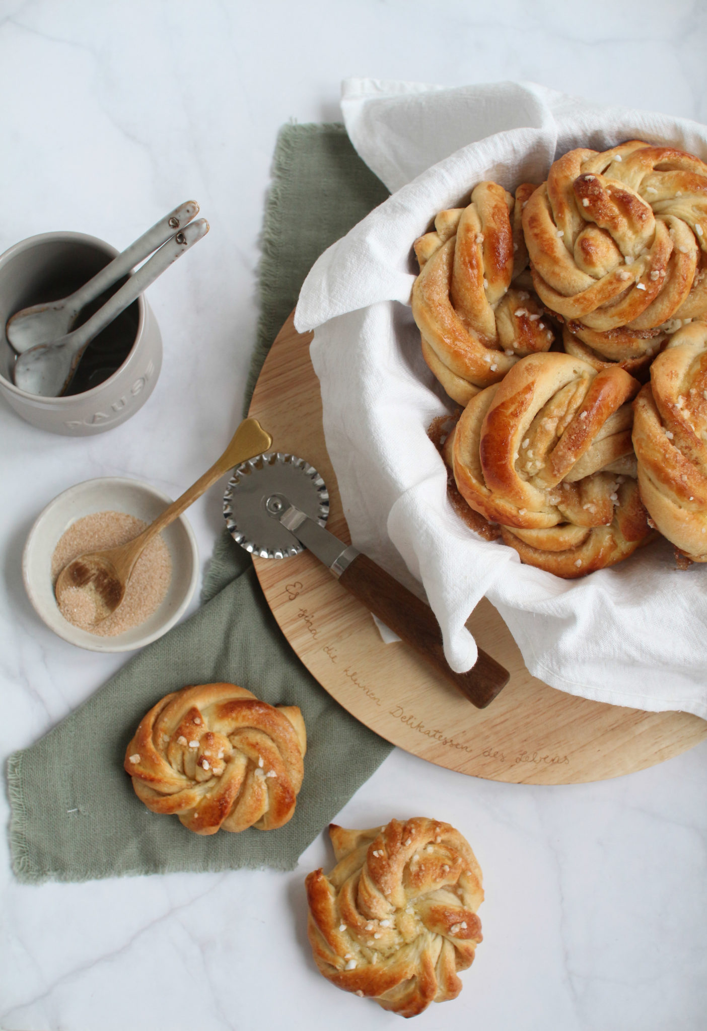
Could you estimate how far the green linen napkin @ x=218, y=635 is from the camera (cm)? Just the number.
53.5

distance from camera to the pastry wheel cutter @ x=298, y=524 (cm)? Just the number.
51.6

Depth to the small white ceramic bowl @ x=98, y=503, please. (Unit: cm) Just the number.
53.8

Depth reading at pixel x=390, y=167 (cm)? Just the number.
54.7

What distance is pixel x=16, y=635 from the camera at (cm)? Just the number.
54.1

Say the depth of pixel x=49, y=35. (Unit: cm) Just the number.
56.3

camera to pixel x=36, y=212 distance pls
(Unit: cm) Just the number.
55.7

